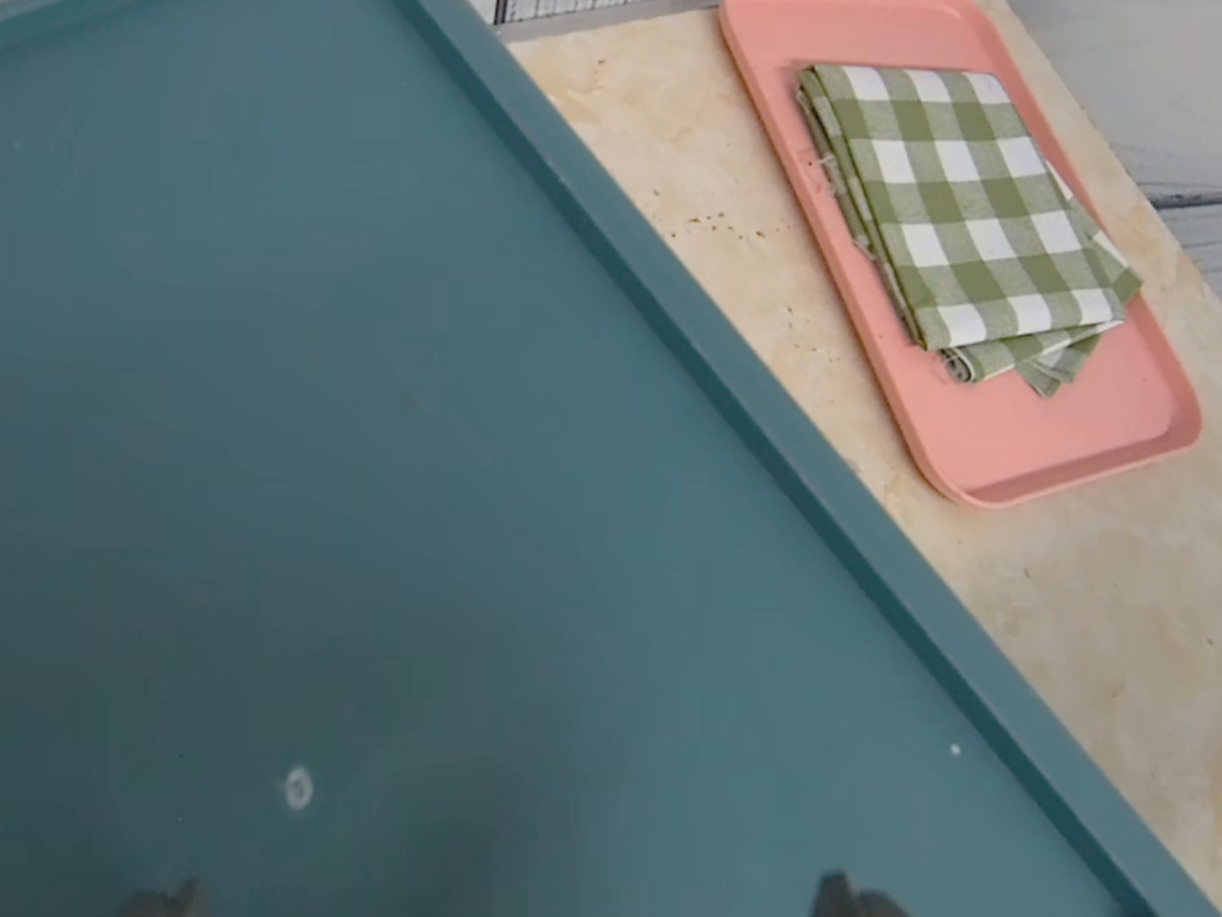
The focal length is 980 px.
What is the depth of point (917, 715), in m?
0.139
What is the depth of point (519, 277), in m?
0.151
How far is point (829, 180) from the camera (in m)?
0.526
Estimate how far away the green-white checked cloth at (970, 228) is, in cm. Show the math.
Actual size ≈ 19.7 cm
Edges: (856, 65), (1073, 375)
Apparent size = √((1073 - 856)² + (375 - 65)²) = 378 px
Depth = focal length · actual size / apparent size = 980 · 19.7 / 378 = 51.1 cm
